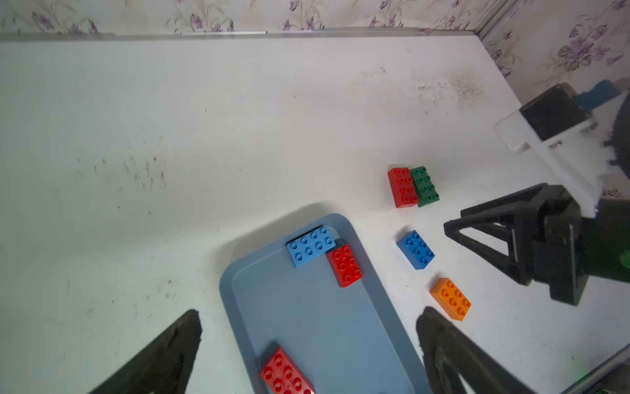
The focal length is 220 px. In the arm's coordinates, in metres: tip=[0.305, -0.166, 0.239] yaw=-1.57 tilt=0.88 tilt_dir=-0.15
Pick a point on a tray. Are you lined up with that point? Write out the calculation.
Tray: pixel (290, 307)
Where the gripper would land, going straight down: (281, 302)
Error right in the picture ≈ 0.013 m
Error up in the picture ≈ -0.006 m
Picture right, in the arm's axes = (cos(yaw), sin(yaw)) = (cos(-1.57), sin(-1.57)) = (0.001, -1.000)
Picture up, in the arm's axes = (-sin(yaw), cos(yaw)) = (1.000, 0.001)
Move = error right × picture right + error up × picture up = 0.013 × (0.001, -1.000) + (-0.006) × (1.000, 0.001) = (-0.006, -0.013) m
Goal = tip + move = (0.305, -0.166) + (-0.006, -0.013) = (0.299, -0.179) m
Distance to move = √((-0.006)² + (-0.013)²) = 0.014 m
Lined up (within 0.02 m)? 0.014 < 0.02, so yes
